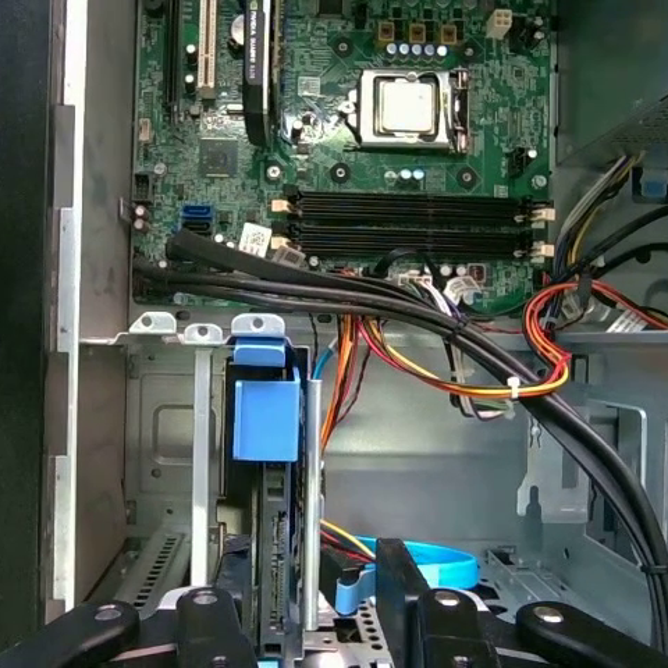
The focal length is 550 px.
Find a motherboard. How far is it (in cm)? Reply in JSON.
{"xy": [324, 135], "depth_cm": 32.1}
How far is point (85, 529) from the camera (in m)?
0.242
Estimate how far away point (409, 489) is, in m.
0.338
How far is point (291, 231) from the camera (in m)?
0.306
